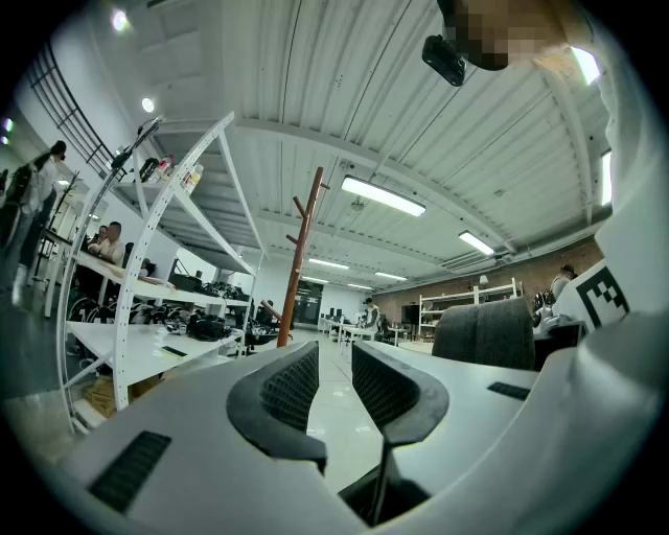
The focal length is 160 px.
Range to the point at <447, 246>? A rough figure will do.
About 3.3 m
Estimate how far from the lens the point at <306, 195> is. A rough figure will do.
About 2.6 m
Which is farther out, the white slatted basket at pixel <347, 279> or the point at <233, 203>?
This photo doesn't show any white slatted basket.
